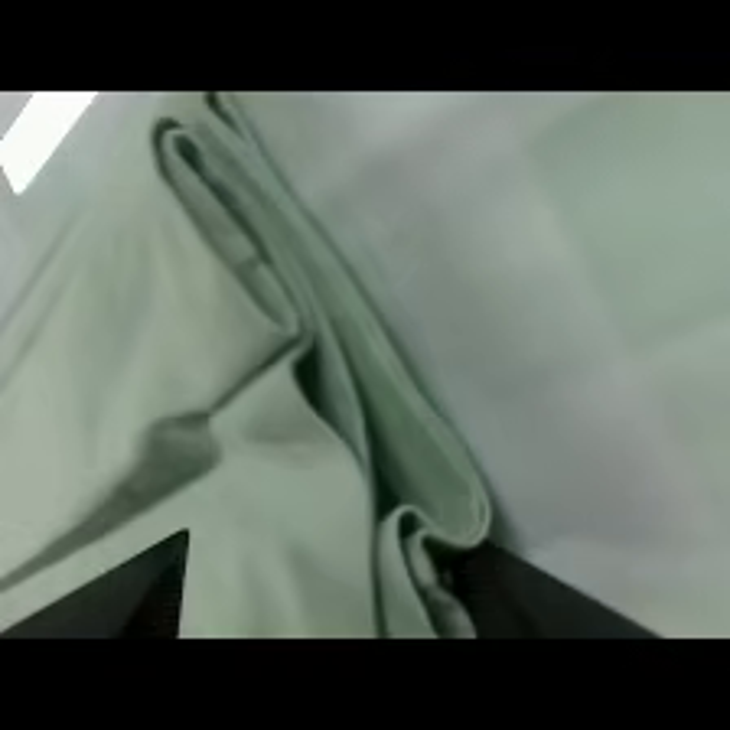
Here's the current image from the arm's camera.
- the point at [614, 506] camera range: 14.9 cm.
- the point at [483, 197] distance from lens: 14.7 cm.
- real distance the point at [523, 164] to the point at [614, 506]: 6.9 cm.
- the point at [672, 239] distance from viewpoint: 12.9 cm.
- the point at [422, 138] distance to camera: 15.1 cm.
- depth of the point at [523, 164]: 14.0 cm.
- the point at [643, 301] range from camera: 13.5 cm.
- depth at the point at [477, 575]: 17.5 cm.
